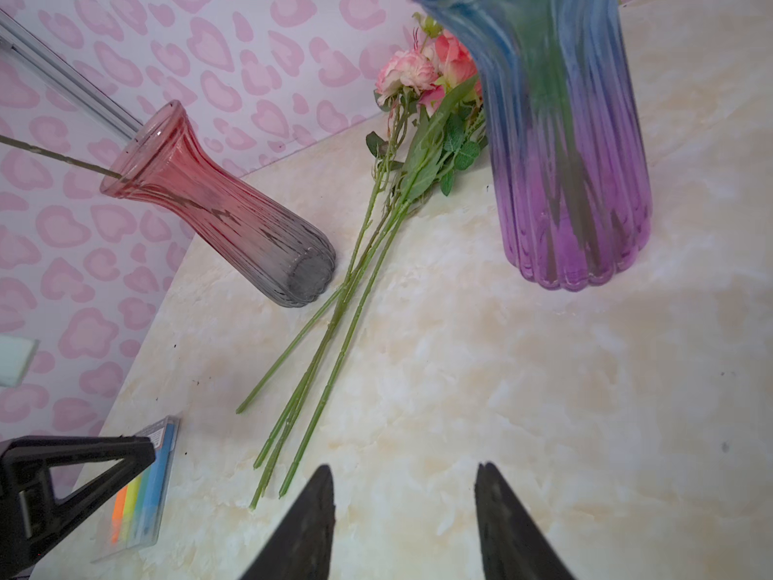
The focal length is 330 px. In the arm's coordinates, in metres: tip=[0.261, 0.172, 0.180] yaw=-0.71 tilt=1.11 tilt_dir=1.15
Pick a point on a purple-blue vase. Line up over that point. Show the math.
Purple-blue vase: pixel (547, 47)
Where the gripper would land: (527, 500)
Error right in the image ≈ 0.076 m
Error up in the image ≈ 0.143 m
Image right, in the arm's axes = (cos(yaw), sin(yaw)) = (cos(-0.71), sin(-0.71)) = (0.758, -0.652)
Image up, in the arm's axes = (-sin(yaw), cos(yaw)) = (0.652, 0.758)
Move = error right · image right + error up · image up = 0.076 · (0.758, -0.652) + 0.143 · (0.652, 0.758) = (0.151, 0.059) m
Target = tip + move = (0.261, 0.172) + (0.151, 0.059) = (0.412, 0.231) m
Length of the move = √(0.151² + 0.059²) = 0.162 m
Lined up before the move (within 0.02 m)? 0.162 ≥ 0.02, so no
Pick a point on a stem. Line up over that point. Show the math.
Stem: pixel (400, 213)
Where the gripper would land: (527, 500)
Error right in the image ≈ -0.082 m
Error up in the image ≈ 0.273 m
Image right, in the arm's axes = (cos(yaw), sin(yaw)) = (cos(-0.71), sin(-0.71)) = (0.758, -0.652)
Image up, in the arm's axes = (-sin(yaw), cos(yaw)) = (0.652, 0.758)
Move = error right · image right + error up · image up = -0.082 · (0.758, -0.652) + 0.273 · (0.652, 0.758) = (0.116, 0.260) m
Target = tip + move = (0.261, 0.172) + (0.116, 0.260) = (0.377, 0.432) m
Length of the move = √(0.116² + 0.260²) = 0.285 m
Lined up before the move (within 0.02 m)? 0.285 ≥ 0.02, so no
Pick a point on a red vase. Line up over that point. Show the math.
Red vase: pixel (280, 251)
Where the gripper would land: (527, 500)
Error right in the image ≈ -0.203 m
Error up in the image ≈ 0.227 m
Image right, in the arm's axes = (cos(yaw), sin(yaw)) = (cos(-0.71), sin(-0.71)) = (0.758, -0.652)
Image up, in the arm's axes = (-sin(yaw), cos(yaw)) = (0.652, 0.758)
Move = error right · image right + error up · image up = -0.203 · (0.758, -0.652) + 0.227 · (0.652, 0.758) = (-0.006, 0.304) m
Target = tip + move = (0.261, 0.172) + (-0.006, 0.304) = (0.255, 0.476) m
Length of the move = √((-0.006)² + 0.304²) = 0.304 m
Lined up before the move (within 0.02 m)? 0.304 ≥ 0.02, so no
